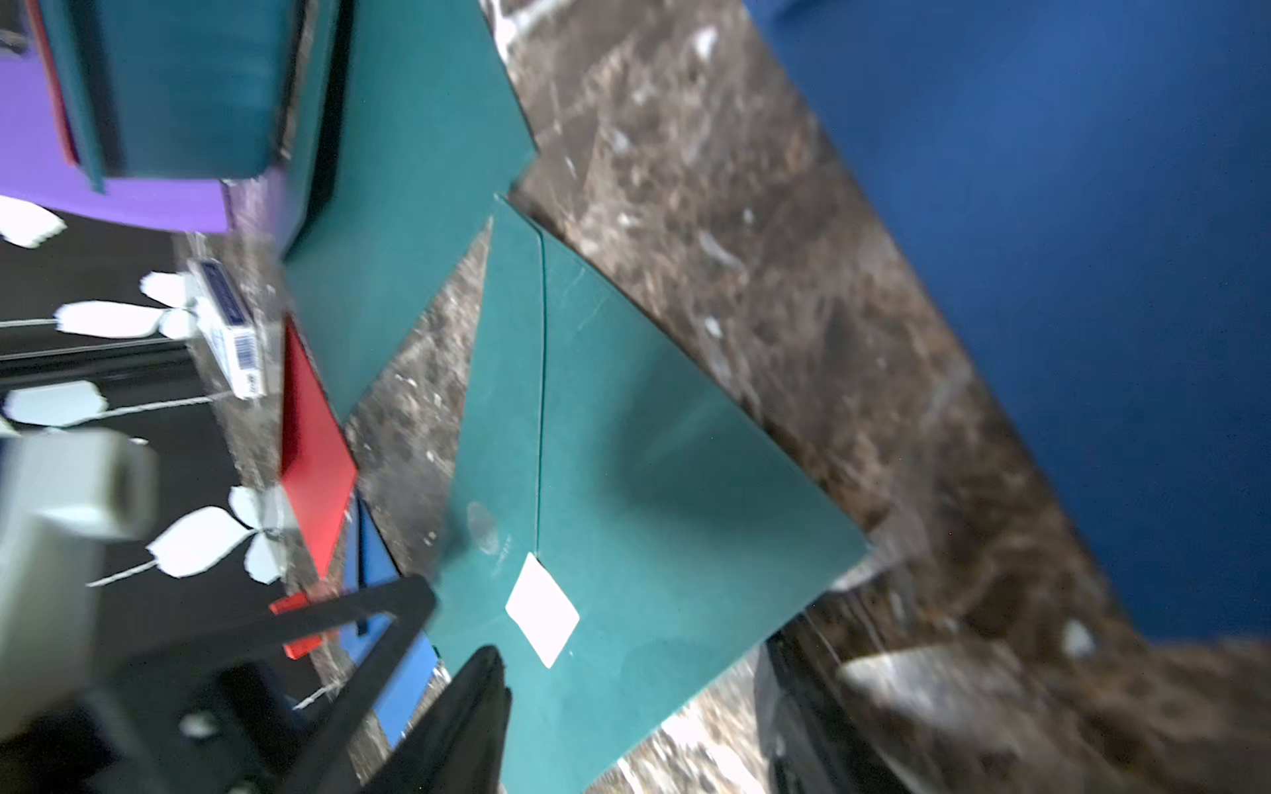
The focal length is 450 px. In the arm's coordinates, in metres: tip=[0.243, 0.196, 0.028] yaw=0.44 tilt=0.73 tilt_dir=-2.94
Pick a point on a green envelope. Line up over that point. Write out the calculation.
Green envelope: pixel (619, 475)
Where the gripper would land: (684, 611)
Gap right in the image: about -0.020 m
Gap up in the image: about 0.027 m
Image right, in the arm's axes = (cos(yaw), sin(yaw)) = (cos(0.44), sin(0.44)) = (0.905, 0.426)
Image up, in the arm's axes = (-sin(yaw), cos(yaw)) = (-0.426, 0.905)
Move = gap right * image right + gap up * image up = -0.020 * (0.905, 0.426) + 0.027 * (-0.426, 0.905) = (-0.030, 0.016) m
Target = tip + move = (0.243, 0.196) + (-0.030, 0.016) = (0.213, 0.212) m
Distance to move = sqrt((-0.030)^2 + 0.016^2) = 0.034 m
Lined up before the move (within 0.02 m)? 0.034 >= 0.02, so no
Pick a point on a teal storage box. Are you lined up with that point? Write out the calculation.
Teal storage box: pixel (174, 73)
Where the gripper would land: (684, 611)
Gap right in the image: about -0.189 m
Gap up in the image: about 0.133 m
Image right, in the arm's axes = (cos(yaw), sin(yaw)) = (cos(0.44), sin(0.44)) = (0.905, 0.426)
Image up, in the arm's axes = (-sin(yaw), cos(yaw)) = (-0.426, 0.905)
Move = gap right * image right + gap up * image up = -0.189 * (0.905, 0.426) + 0.133 * (-0.426, 0.905) = (-0.228, 0.040) m
Target = tip + move = (0.243, 0.196) + (-0.228, 0.040) = (0.015, 0.236) m
Distance to move = sqrt((-0.228)^2 + 0.040^2) = 0.231 m
Lined up (within 0.02 m)? 0.231 >= 0.02, so no
